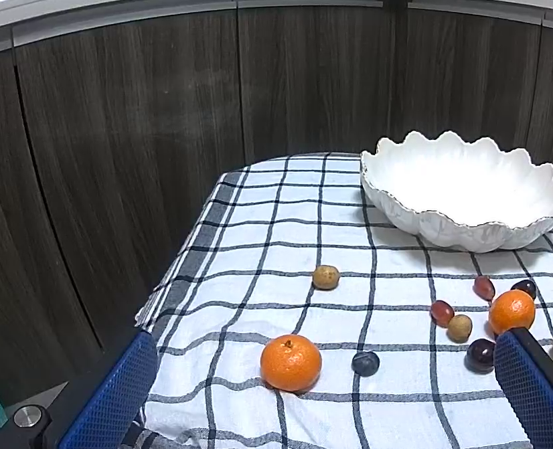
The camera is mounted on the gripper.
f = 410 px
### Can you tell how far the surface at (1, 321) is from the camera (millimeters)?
626 mm

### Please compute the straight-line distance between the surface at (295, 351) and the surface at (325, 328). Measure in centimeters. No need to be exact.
7 cm

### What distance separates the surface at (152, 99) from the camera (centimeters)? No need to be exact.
66 cm

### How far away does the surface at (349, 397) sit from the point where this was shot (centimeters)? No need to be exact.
29 cm

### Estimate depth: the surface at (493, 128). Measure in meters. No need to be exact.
0.79 m

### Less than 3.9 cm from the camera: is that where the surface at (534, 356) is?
No

